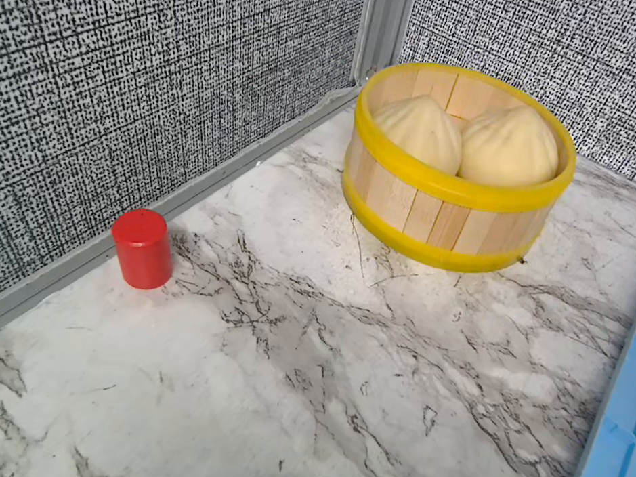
**Would a photo of the red cup taken from the same distance as one of the yellow steamer basket at (458, 223) show it smaller?**
yes

**Splitting the photo down the middle, which half would be safe to throw away if the red cup is needed, left or right?**
right

